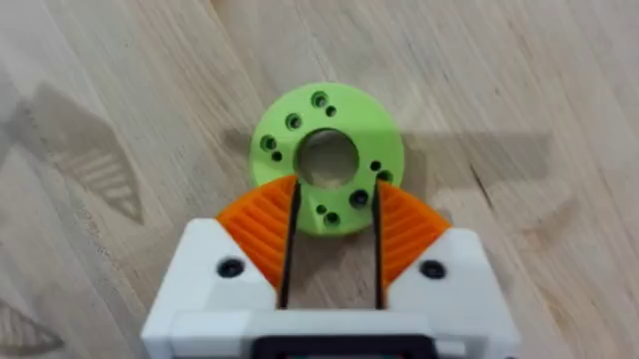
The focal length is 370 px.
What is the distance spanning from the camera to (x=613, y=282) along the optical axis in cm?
22.3

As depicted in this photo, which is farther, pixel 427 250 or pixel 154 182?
pixel 154 182

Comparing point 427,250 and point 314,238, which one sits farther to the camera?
point 314,238

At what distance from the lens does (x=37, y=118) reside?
0.236m

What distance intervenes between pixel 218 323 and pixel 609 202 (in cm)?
23.6

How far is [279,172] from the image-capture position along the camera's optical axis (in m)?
0.211

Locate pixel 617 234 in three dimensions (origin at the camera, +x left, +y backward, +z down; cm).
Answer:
(-17.9, -22.2, 3.7)

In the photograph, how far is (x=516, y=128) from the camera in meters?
0.224

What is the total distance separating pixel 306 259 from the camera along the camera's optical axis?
0.231m

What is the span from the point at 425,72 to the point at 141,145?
185 mm

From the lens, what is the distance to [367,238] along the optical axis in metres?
0.229

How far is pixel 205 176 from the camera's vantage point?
23.2 centimetres

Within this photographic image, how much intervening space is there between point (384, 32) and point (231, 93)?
4.05 inches

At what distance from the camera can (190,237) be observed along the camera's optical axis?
0.151 metres

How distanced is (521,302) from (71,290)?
0.287m

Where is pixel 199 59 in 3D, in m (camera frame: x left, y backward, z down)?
(0.078, -0.231, -0.073)

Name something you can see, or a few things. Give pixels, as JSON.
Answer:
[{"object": "flat green ring disc", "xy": [327, 159]}]
